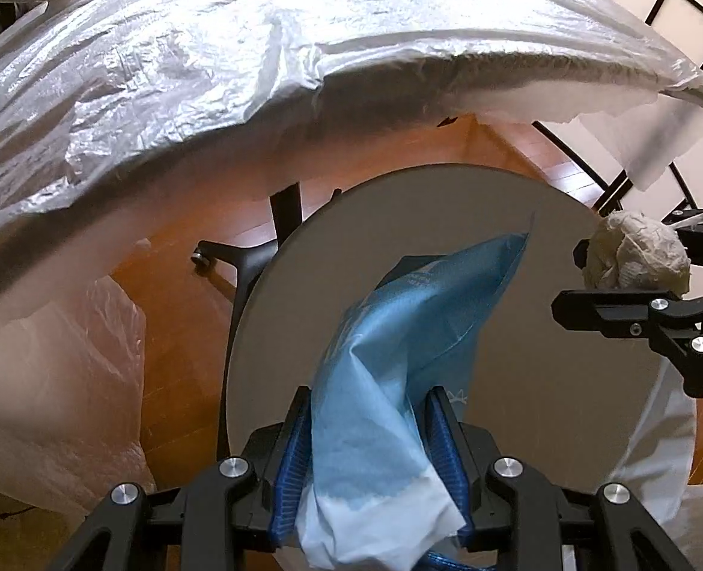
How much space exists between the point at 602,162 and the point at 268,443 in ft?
4.963

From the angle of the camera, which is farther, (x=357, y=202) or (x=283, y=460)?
(x=357, y=202)

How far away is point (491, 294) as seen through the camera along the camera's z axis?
0.114 metres

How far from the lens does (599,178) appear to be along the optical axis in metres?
1.149

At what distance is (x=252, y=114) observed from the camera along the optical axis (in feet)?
0.266

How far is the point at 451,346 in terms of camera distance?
0.361 ft

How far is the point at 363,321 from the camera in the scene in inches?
3.94

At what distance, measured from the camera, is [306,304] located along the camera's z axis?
7.03 inches

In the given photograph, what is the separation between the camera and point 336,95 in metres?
0.091

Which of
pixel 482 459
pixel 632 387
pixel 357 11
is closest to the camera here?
pixel 482 459

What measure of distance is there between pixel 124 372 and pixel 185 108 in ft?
1.763

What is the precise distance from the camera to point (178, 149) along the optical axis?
0.246ft

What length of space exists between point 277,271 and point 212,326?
801 mm

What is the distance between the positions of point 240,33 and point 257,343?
0.129 metres

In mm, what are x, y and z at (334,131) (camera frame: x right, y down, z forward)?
(-5, -44, 99)

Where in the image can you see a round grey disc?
(523, 293)

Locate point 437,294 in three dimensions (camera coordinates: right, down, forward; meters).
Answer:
(0.025, 0.002, 0.106)

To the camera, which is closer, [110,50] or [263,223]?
[110,50]
